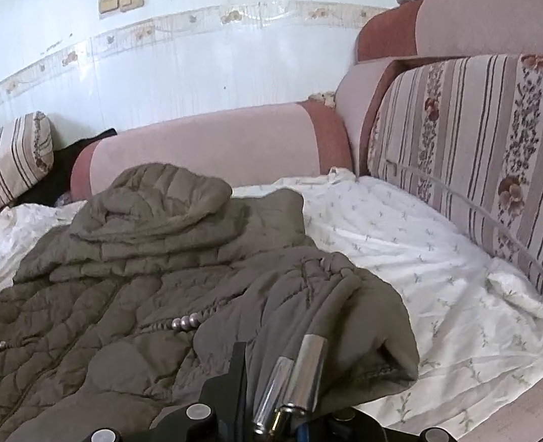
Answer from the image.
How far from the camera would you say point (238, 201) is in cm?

approximately 51.2 cm

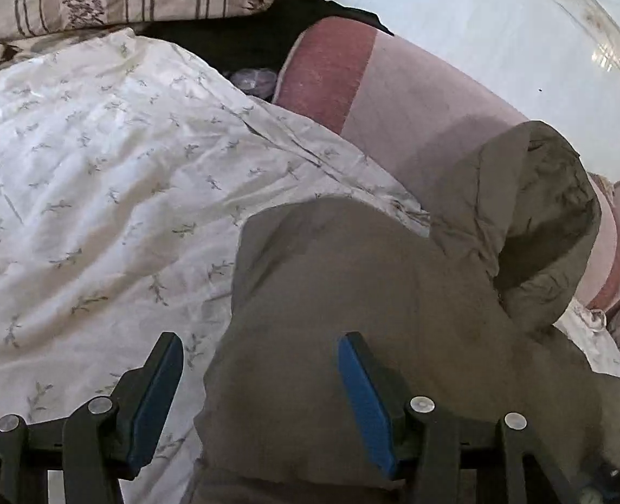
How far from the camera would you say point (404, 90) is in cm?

approximately 40.6 cm

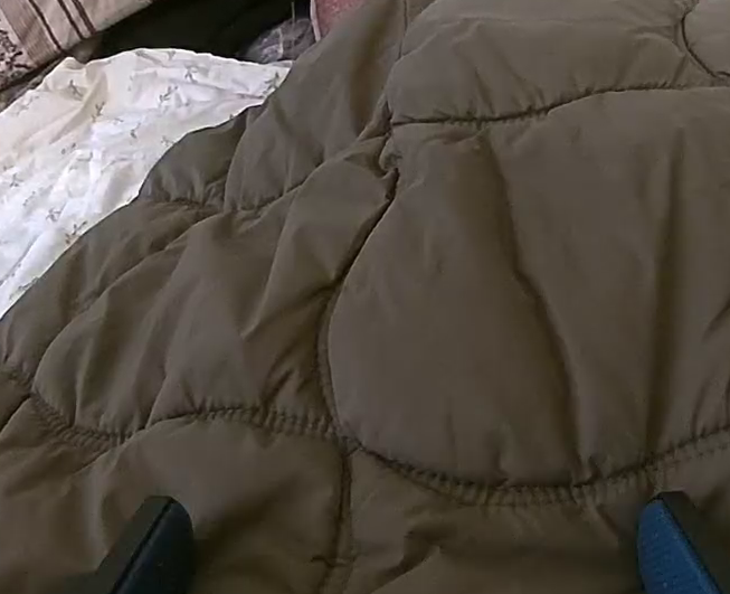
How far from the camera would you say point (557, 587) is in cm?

approximately 10.3 cm

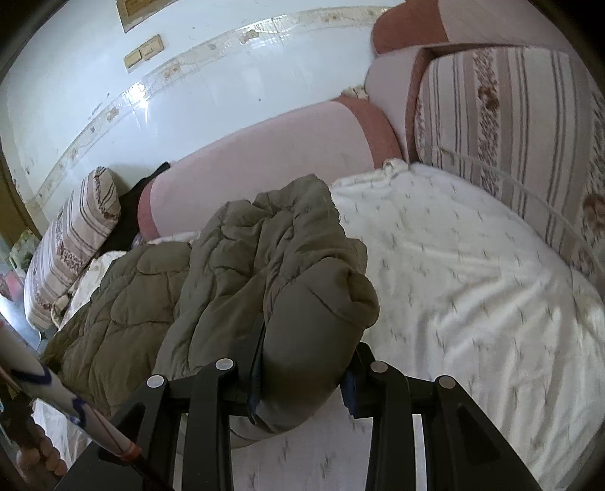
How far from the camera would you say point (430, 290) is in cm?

approximately 26.2 cm

